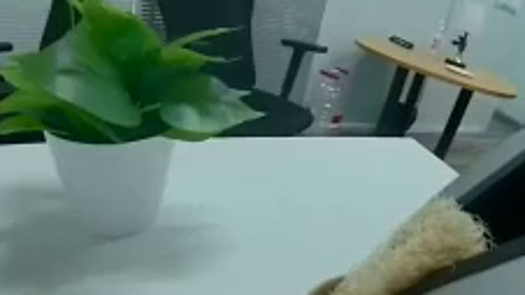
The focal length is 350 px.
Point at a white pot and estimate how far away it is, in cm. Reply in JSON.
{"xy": [112, 182], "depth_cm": 23.7}
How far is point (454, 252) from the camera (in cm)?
9.1
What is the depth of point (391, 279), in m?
0.094
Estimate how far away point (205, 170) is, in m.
0.388
